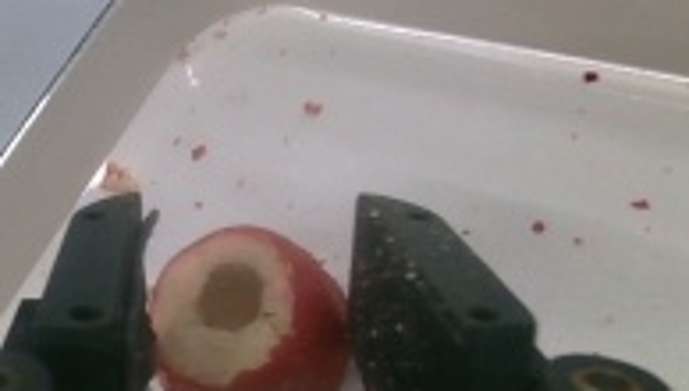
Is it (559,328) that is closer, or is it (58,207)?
(559,328)

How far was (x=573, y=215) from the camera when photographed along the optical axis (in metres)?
0.12

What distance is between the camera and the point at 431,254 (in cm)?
8.4

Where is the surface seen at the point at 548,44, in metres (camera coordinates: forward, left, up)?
(0.138, -0.033, 0.025)

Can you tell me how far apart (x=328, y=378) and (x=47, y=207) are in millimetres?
78

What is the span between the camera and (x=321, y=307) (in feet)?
0.31

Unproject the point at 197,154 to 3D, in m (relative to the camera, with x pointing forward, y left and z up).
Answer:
(0.149, 0.029, 0.008)

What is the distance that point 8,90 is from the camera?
0.18 metres

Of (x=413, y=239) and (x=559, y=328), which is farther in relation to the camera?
(x=559, y=328)

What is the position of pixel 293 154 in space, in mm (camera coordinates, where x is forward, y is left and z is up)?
(142, 10, 7)

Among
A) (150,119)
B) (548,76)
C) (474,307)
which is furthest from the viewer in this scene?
(150,119)

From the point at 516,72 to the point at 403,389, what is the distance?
0.238 feet

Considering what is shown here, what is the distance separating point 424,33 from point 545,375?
0.292 feet

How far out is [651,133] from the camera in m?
0.13

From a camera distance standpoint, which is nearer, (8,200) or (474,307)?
(474,307)

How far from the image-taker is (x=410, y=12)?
0.15 m

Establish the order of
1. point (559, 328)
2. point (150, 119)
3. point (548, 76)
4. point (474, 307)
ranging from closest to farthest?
point (474, 307) < point (559, 328) < point (548, 76) < point (150, 119)

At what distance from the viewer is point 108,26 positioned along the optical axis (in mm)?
153

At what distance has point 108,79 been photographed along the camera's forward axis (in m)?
0.15

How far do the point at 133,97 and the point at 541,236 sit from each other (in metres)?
0.09

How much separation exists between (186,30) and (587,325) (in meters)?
0.10

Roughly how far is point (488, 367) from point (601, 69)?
0.254 feet

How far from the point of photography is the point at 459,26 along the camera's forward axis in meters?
0.14
